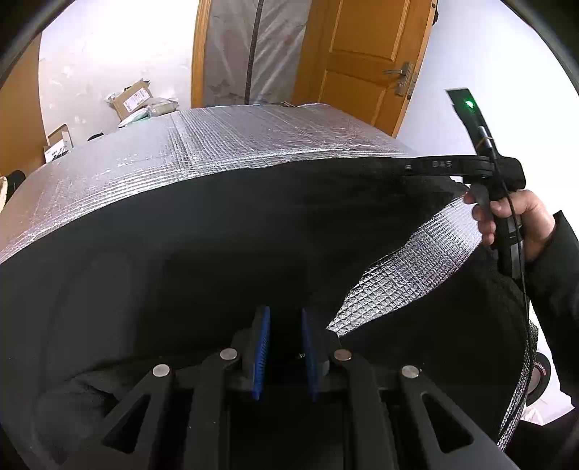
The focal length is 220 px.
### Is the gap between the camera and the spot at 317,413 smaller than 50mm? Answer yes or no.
no

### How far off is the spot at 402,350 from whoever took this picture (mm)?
116

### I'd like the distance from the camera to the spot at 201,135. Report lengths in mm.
284

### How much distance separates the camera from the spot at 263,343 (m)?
0.085

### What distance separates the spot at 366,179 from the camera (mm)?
249

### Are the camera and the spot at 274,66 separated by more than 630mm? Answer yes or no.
yes

